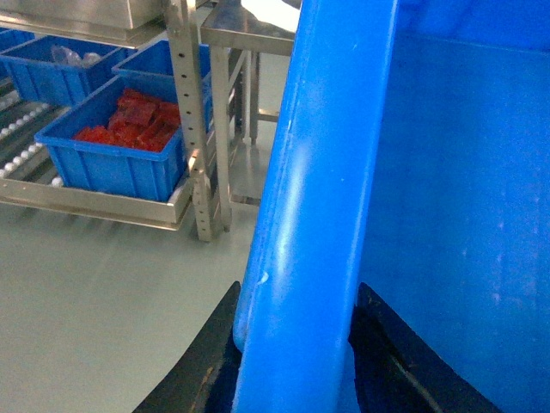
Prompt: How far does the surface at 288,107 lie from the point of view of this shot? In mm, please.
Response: 69mm

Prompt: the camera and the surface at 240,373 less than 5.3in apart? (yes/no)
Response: yes

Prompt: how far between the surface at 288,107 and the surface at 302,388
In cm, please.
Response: 5.3cm

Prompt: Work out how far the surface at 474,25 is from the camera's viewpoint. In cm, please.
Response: 23.5cm

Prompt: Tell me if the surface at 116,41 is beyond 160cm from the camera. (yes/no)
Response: no

